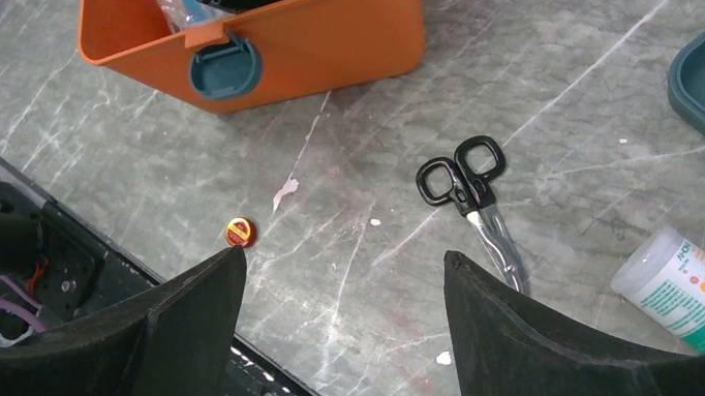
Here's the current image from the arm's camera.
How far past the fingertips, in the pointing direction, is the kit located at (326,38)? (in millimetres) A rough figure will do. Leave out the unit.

173

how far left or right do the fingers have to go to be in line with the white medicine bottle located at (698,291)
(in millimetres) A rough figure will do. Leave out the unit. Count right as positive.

172

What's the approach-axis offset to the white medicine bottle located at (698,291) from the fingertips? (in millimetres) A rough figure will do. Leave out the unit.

26

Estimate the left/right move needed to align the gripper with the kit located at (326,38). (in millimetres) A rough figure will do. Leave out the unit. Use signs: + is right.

-15

